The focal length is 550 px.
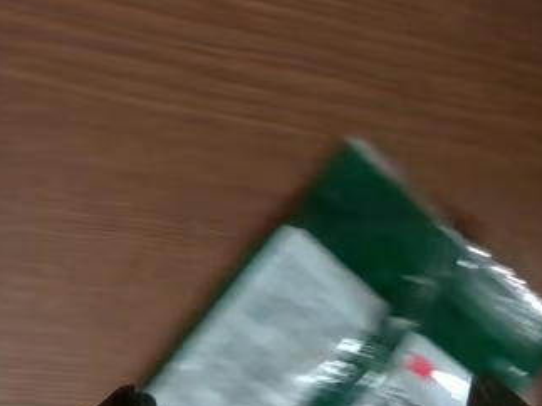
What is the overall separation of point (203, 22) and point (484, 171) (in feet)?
0.418

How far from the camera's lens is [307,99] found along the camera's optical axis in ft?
0.703

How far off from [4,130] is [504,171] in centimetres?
19.9

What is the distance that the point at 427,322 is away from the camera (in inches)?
8.89

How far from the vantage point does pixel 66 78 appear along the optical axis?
20.7 cm

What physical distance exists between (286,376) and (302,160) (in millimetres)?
88

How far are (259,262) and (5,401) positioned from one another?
0.121 m

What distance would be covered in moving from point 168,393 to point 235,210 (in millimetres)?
79

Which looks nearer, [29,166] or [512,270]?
[29,166]

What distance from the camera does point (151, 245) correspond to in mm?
220

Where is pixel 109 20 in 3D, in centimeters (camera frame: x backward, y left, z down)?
(-20.4, 5.9, -6.7)

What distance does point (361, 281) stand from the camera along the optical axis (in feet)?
0.721

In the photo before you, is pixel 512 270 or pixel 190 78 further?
pixel 512 270

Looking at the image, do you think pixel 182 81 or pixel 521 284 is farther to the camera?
pixel 521 284

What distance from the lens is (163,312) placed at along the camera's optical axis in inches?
8.86

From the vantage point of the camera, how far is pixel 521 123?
0.222 meters

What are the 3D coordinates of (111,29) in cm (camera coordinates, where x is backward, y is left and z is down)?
(-20.5, 5.8, -6.4)

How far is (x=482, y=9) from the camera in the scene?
0.699 ft

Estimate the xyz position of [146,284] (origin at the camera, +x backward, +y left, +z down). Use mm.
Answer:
(-223, 50, 33)

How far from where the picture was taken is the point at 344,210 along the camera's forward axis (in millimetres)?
219

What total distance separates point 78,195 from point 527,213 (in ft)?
0.609
